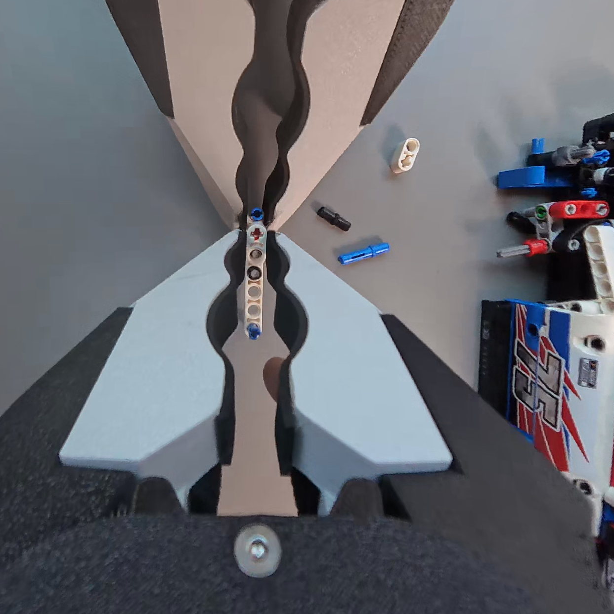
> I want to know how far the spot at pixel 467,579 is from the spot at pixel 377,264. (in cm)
I get 15.6 cm.
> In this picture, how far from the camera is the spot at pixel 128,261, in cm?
That's 16.5 cm.
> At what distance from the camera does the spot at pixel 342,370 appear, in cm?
The spot at pixel 342,370 sits about 8.2 cm away.
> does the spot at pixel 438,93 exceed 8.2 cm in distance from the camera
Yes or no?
yes
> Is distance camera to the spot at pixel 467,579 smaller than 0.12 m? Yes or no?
yes
